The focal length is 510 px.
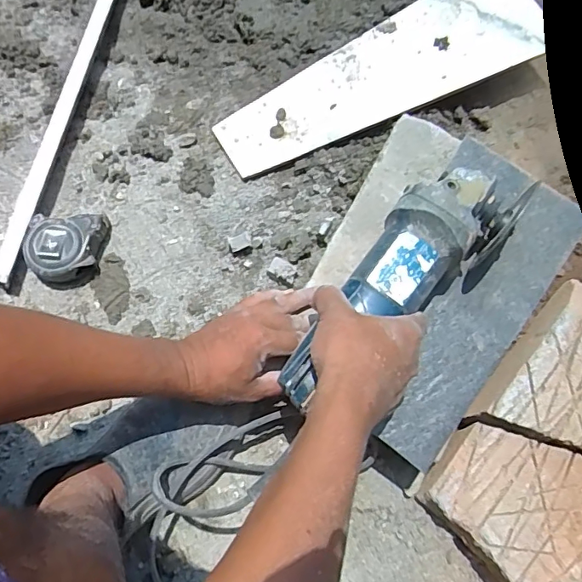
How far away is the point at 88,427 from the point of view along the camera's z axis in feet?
1.79

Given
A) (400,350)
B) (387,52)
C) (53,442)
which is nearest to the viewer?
(400,350)

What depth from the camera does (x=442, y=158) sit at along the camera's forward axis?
522mm

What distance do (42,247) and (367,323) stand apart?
35.8 centimetres

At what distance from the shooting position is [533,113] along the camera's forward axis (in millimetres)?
627

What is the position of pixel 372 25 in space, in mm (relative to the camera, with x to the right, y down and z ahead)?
(100, -326, 626)

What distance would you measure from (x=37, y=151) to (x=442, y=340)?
49.6cm

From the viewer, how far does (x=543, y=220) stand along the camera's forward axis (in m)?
0.50

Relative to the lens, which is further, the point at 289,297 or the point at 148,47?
the point at 148,47

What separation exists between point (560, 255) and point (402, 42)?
0.31 metres

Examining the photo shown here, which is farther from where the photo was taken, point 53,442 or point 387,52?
point 387,52

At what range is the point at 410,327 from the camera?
1.269 ft

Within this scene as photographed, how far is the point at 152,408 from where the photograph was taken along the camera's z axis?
49.1 cm

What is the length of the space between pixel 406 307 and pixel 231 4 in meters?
0.49

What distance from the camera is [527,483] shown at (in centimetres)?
46.5

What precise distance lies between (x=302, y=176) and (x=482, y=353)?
28.1cm

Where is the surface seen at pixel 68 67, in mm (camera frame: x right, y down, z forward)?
(-274, -275, 627)

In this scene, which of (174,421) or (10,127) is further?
(10,127)

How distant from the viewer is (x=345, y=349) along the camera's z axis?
1.138ft

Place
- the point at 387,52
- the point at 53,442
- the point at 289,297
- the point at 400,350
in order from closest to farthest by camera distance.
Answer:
1. the point at 400,350
2. the point at 289,297
3. the point at 53,442
4. the point at 387,52

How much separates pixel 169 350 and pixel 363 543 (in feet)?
0.96

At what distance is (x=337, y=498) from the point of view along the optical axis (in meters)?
0.29

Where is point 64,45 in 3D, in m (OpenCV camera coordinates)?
(-0.285, -0.308, 0.639)
